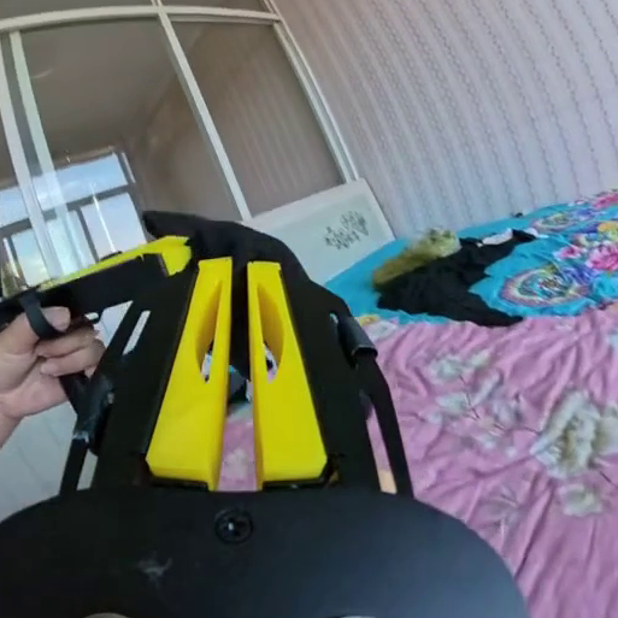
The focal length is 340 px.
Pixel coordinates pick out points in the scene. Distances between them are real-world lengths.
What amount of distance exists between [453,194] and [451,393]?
5.540ft

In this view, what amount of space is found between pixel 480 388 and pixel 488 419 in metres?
0.117

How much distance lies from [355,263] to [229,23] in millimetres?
2077

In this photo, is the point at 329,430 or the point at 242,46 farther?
the point at 242,46

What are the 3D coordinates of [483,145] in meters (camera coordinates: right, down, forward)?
(1.139, -0.958, 1.851)

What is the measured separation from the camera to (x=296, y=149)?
2328 millimetres

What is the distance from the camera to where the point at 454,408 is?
2.766 feet

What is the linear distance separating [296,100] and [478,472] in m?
2.585

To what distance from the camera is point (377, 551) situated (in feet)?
0.157

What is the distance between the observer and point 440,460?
0.722 metres

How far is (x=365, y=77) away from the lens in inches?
81.05

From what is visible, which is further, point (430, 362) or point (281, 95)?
point (281, 95)

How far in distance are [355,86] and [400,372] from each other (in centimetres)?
208.1

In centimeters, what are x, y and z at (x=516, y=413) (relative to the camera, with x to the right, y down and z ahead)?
(50.1, 25.7, 73.4)

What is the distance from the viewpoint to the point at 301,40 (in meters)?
2.148

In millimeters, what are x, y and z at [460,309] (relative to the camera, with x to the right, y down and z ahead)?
(581, 12, 1256)

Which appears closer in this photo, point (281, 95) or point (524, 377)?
point (524, 377)

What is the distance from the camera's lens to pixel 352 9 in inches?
71.11

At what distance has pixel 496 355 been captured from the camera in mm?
929

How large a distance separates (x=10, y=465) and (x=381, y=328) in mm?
1807

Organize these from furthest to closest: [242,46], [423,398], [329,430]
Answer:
[242,46], [423,398], [329,430]

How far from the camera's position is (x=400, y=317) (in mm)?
1418

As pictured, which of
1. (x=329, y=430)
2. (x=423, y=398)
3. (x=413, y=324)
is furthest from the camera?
(x=413, y=324)
